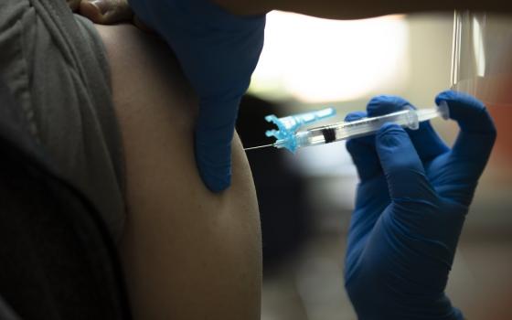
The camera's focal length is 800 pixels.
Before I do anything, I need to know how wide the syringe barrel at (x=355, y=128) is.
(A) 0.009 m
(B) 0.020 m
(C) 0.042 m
(A) 0.009 m
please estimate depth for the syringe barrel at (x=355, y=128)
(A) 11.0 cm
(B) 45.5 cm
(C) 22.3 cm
(B) 45.5 cm
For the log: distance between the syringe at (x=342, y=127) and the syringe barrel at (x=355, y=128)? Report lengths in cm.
1.2 cm
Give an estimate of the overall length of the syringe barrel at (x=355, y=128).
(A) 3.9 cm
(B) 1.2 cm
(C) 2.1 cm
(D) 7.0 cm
(D) 7.0 cm
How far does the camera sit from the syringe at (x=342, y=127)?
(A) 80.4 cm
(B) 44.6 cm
(B) 44.6 cm
